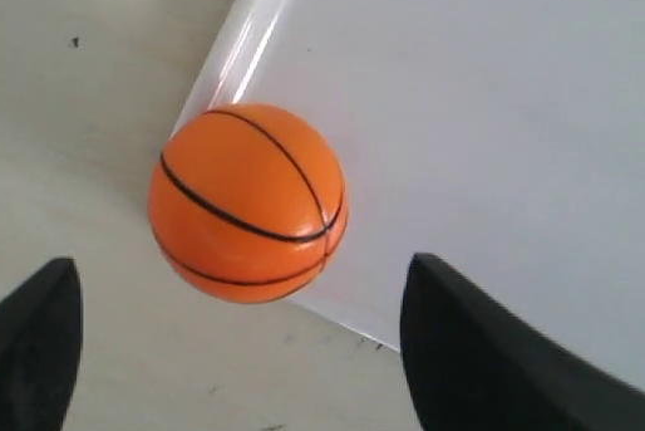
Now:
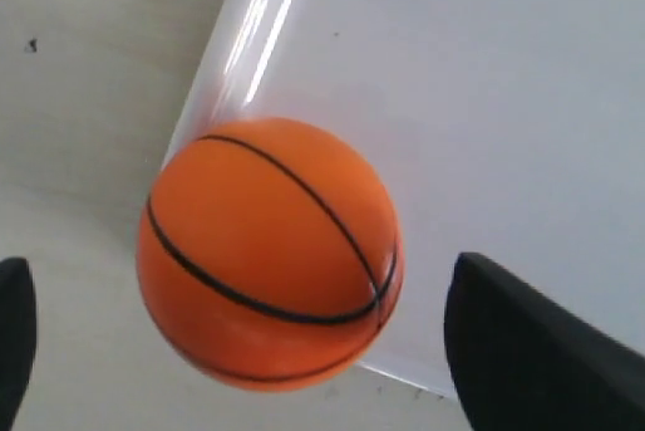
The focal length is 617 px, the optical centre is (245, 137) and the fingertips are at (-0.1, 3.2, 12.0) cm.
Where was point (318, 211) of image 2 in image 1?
[289, 166]
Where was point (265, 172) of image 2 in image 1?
[253, 136]
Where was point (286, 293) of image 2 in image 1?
[264, 219]
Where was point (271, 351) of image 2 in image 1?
[252, 260]
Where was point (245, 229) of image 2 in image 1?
[236, 173]
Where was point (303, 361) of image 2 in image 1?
[273, 270]
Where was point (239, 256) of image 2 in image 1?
[231, 192]
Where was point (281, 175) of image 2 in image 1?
[265, 139]
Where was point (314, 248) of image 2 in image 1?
[285, 191]
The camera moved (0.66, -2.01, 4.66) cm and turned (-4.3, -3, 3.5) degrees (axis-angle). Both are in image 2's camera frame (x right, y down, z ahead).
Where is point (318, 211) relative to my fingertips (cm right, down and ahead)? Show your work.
Match in image 1: (289, 166)
Lens distortion: small
With the camera's turn undone = (289, 166) rotated by (4.3, 3, -3.5) degrees = (322, 116)
Disparity in y = 116 - 211 = -95 px
Pixels from centre = 116 - 137 = -21 px
Depth = (focal length * move down - pixels from centre * move ahead) / disparity = (617 * (-2.01) - (-21) * 4.66) / (-95) = (-1240.17 - (-97.86)) / (-95) = -1142.31 / (-95) = 12.0 cm
Right of the camera = (x - centre x) * depth / focal length = (318 - 245) * 12.0 / 617 = 1.4 cm
Down from the camera = (y - centre y) * depth / focal length = (211 - 137) * 12.0 / 617 = 1.4 cm
Offset = (right, down, depth) - fingertips = (1.4, 1.4, 12.0) - (-0.1, 3.2, 12.0) = (1.5, -1.8, 0.0) cm
If I closed now, would that point be between the fingertips? maybe
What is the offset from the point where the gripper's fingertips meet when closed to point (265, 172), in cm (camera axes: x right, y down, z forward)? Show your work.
Match in image 1: (253, 136)
Lens distortion: small
With the camera's turn undone = (253, 136) rotated by (4.3, 3, -3.5) degrees = (284, 88)
Disparity in y = 88 - 172 = -84 px
Pixels from centre = 88 - 137 = -49 px
Depth = (focal length * move down - pixels from centre * move ahead) / disparity = (617 * (-2.01) - (-49) * 4.66) / (-84) = (-1240.17 - (-228.34)) / (-84) = -1011.83 / (-84) = 12.0 cm
Right of the camera = (x - centre x) * depth / focal length = (265 - 245) * 12.0 / 617 = 0.4 cm
Down from the camera = (y - centre y) * depth / focal length = (172 - 137) * 12.0 / 617 = 0.7 cm
Offset = (right, down, depth) - fingertips = (0.4, 0.7, 12.0) - (-0.1, 3.2, 12.0) = (0.5, -2.5, 0.0) cm
If I closed now, would that point be between the fingertips? no
